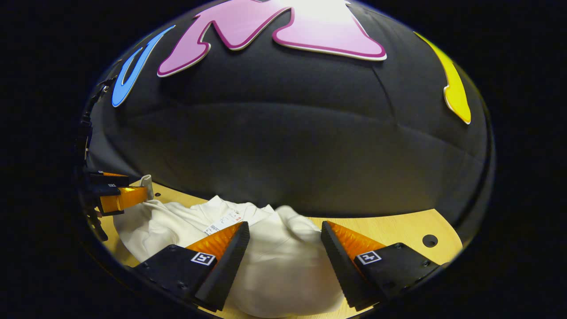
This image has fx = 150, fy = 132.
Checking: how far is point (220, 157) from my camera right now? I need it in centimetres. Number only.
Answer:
21.8
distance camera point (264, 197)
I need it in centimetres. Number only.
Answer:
26.2
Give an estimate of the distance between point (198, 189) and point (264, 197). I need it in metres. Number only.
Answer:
0.171
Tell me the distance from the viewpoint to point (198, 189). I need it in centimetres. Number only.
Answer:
29.2
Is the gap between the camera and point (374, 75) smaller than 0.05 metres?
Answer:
no
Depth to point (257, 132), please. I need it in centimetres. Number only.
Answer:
18.4
